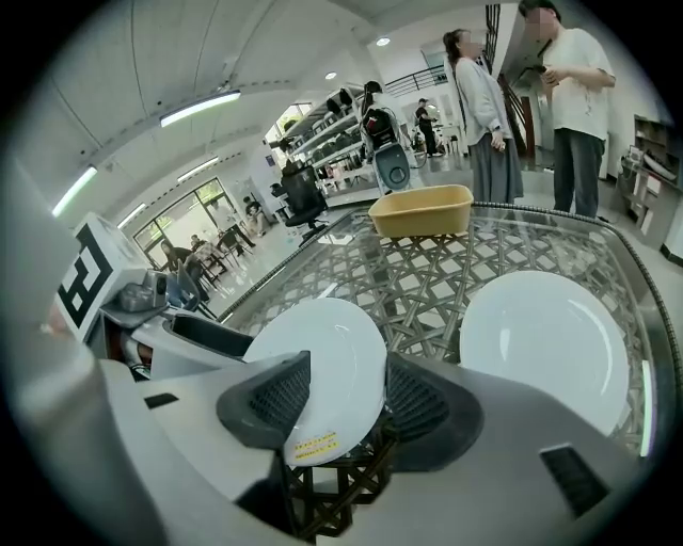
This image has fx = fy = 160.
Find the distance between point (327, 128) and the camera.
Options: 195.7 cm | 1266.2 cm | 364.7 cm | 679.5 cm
195.7 cm

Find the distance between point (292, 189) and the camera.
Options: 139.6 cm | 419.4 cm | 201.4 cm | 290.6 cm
201.4 cm

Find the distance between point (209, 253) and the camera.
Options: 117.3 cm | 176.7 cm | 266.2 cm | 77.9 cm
266.2 cm

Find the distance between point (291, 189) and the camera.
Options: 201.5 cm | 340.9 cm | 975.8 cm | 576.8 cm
201.5 cm

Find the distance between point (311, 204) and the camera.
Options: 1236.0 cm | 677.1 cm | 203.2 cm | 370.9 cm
203.2 cm

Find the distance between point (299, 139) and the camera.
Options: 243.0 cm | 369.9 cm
243.0 cm

